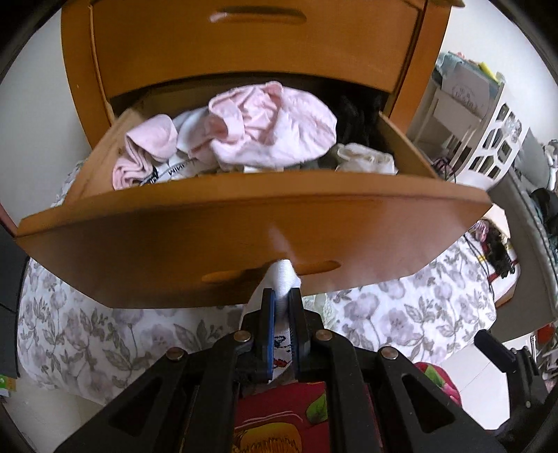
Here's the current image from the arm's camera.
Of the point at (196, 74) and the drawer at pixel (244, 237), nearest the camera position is the drawer at pixel (244, 237).
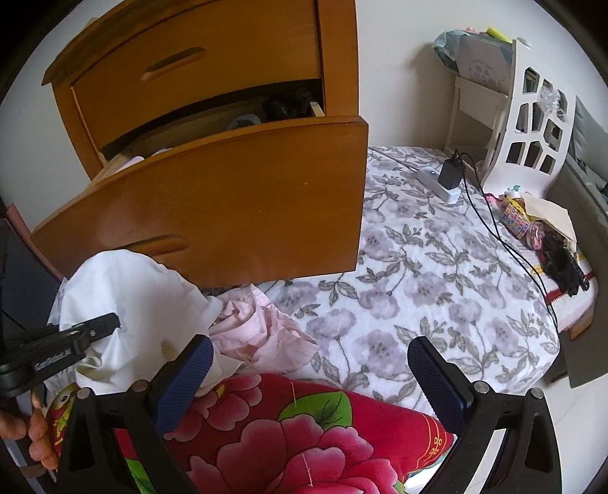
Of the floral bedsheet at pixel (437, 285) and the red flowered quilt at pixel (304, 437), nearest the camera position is the red flowered quilt.
